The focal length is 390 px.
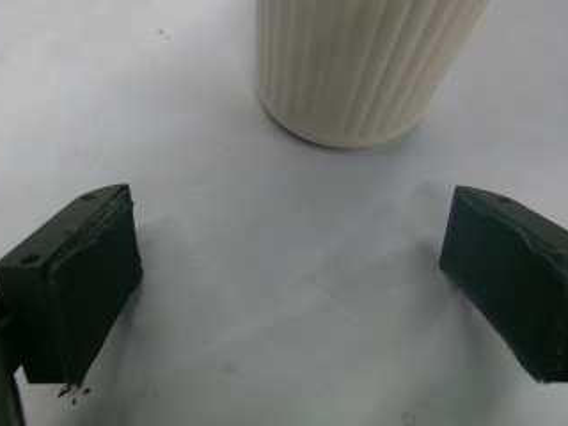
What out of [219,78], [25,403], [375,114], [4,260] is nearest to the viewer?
[4,260]

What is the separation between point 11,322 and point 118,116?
0.253 ft

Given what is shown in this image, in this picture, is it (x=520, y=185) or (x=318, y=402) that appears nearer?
(x=318, y=402)

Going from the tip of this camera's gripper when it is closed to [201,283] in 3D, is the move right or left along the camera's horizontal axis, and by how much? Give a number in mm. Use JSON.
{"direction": "left", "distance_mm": 26}

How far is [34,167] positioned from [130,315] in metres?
0.054

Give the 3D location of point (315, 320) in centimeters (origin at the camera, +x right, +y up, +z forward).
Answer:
(0.8, -2.7, 9.7)

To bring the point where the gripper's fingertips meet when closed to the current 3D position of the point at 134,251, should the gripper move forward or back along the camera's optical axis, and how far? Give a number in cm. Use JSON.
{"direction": "back", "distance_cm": 2.6}

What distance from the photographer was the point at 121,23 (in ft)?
0.447

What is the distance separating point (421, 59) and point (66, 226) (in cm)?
8.6

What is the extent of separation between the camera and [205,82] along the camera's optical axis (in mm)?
127

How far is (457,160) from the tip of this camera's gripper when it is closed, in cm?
5.2

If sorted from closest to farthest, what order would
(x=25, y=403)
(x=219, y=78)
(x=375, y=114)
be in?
(x=25, y=403) → (x=375, y=114) → (x=219, y=78)

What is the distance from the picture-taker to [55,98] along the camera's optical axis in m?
0.120

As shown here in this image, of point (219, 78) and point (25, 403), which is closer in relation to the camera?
point (25, 403)

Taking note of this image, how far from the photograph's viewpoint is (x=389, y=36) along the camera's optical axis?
0.278ft

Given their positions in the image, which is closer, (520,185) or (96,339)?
(96,339)

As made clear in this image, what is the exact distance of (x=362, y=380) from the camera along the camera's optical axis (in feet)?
0.303

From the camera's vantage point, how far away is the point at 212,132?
119 mm

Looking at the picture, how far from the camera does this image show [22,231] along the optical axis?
3.98 inches

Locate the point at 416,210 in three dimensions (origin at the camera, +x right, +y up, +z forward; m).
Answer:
(0.038, 0.001, 0.112)

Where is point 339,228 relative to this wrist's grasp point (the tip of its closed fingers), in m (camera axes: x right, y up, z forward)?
(0.011, -0.002, -0.003)

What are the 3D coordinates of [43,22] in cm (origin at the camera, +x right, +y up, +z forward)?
(-8.7, 6.9, 13.4)

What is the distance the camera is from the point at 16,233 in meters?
0.101

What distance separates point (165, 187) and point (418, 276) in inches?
2.91

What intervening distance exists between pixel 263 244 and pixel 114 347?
4.5cm

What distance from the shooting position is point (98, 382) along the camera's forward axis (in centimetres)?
8.7

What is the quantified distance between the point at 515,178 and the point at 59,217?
12.3 cm
